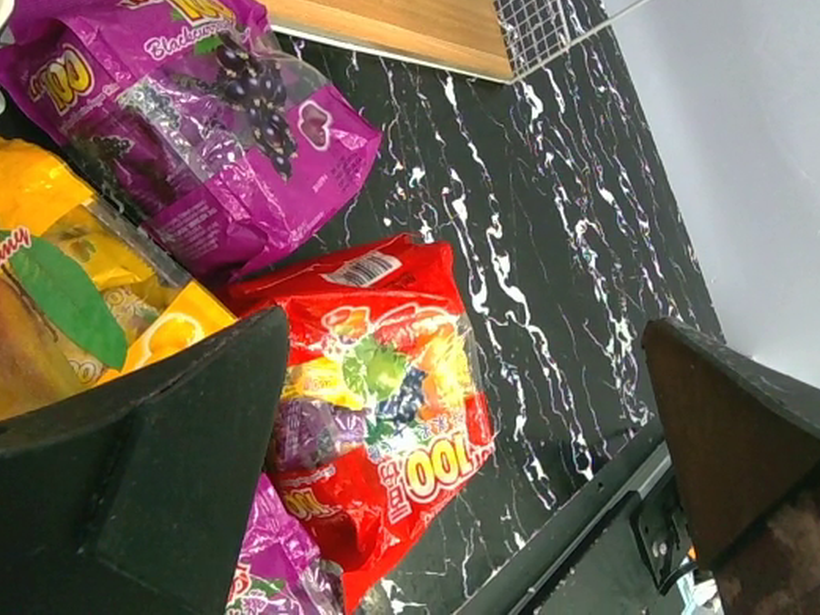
1. Let me know the depth of the orange-yellow bag at (82, 301). Report lengths in cm. A rough figure will do. Leave out the unit.
22
2. fingers to the red gummy bag at (383, 433) how far
Report lengths in cm. A rough figure will do. Leave out the unit.
20
3. Am I to the right of the purple candy bag at (280, 576), meaning I should slide left?
Yep
4. Give me the range from the camera to the purple candy bag at (280, 576). Report lengths in cm. A rough figure will do. Leave out the unit.
27
5. Would you say the orange-yellow bag at (82, 301) is left or right of the gripper?
left
